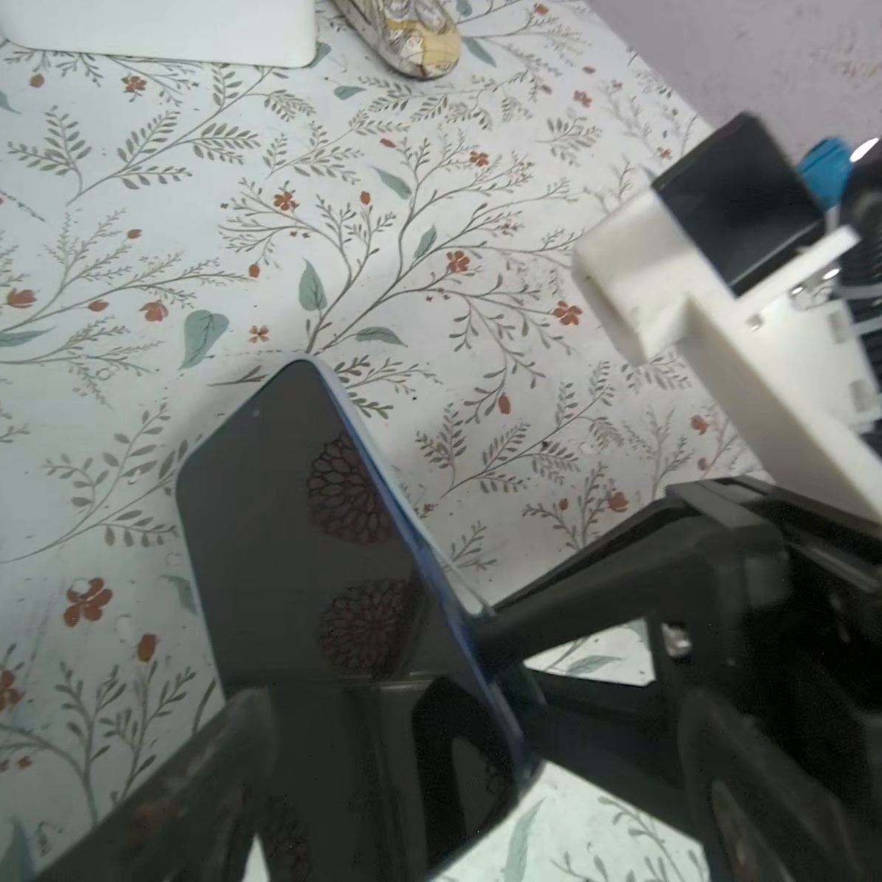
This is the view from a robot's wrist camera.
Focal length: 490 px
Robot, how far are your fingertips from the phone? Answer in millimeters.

Distance is 67 mm.

